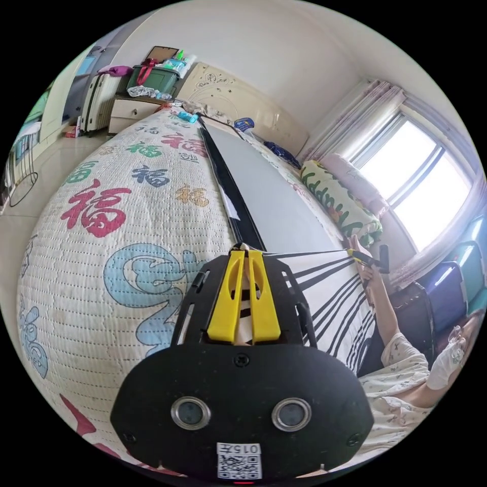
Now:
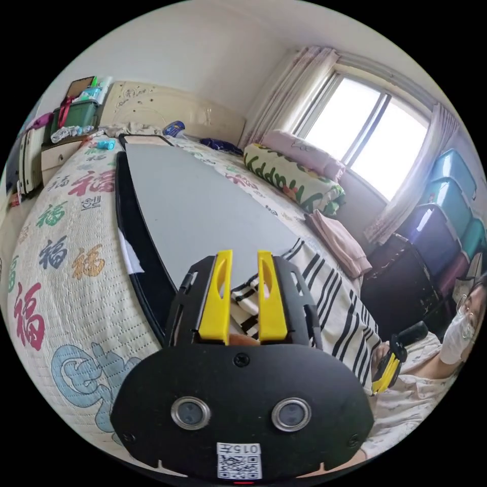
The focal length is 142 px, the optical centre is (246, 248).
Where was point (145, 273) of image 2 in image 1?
[241, 221]
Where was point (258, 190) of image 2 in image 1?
[311, 202]
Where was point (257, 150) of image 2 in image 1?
[315, 167]
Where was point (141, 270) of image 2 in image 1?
[238, 218]
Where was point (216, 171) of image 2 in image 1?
[280, 174]
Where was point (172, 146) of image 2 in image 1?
[243, 140]
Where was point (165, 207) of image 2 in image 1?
[250, 186]
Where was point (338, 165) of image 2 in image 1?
[383, 203]
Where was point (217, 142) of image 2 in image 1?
[279, 149]
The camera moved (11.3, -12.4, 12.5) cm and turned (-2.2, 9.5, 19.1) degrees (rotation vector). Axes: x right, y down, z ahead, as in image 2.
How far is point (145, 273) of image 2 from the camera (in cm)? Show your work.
Same point in image 1: (241, 221)
Lens distortion: too large to triangulate
Estimated depth ≈ 26.2 cm
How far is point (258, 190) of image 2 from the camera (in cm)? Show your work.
Same point in image 1: (311, 202)
Lens distortion: too large to triangulate
Estimated depth ≈ 112.9 cm
